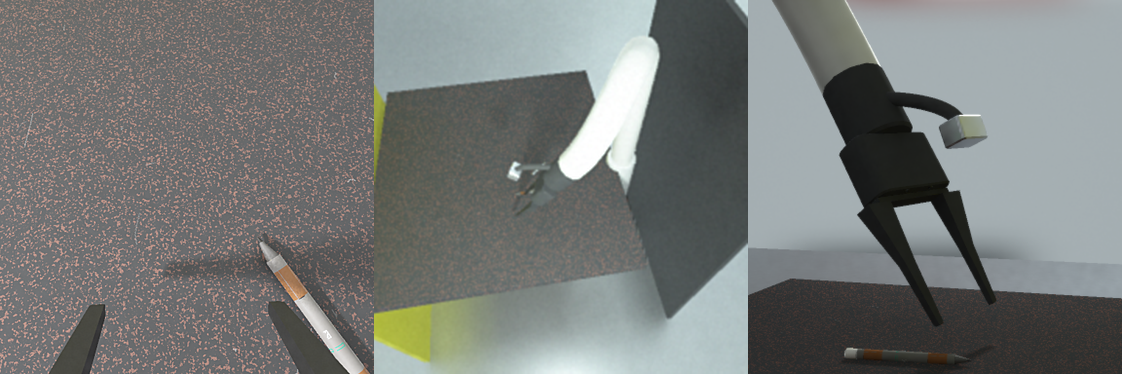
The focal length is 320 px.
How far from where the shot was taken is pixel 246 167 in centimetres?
20.3

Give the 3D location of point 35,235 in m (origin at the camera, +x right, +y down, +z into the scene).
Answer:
(-0.091, 0.029, 0.185)

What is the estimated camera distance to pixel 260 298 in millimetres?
175

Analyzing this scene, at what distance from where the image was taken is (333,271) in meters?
0.18

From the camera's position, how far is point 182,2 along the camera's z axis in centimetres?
25.4

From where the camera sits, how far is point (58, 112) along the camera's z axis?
0.708 ft

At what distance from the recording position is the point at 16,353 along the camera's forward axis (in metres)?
0.16

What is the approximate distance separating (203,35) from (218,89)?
5.1cm

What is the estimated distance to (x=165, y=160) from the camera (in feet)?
0.67

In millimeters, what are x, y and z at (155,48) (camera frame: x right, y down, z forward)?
(-24, -103, 237)

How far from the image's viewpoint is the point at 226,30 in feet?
0.80

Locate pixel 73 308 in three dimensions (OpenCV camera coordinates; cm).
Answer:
(-6.2, 6.7, 17.1)

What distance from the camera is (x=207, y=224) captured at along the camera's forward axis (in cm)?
18.9

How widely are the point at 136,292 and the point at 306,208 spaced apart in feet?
0.36
